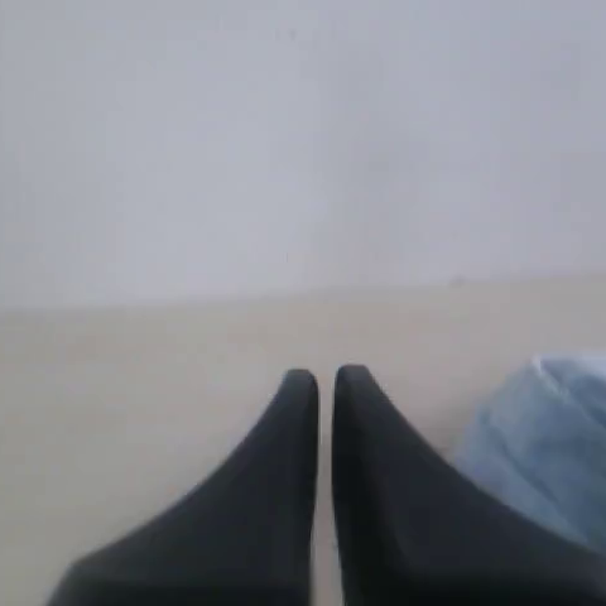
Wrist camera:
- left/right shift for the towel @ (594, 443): right: 18.8 centimeters
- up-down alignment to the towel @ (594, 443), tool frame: down: 19.6 centimeters
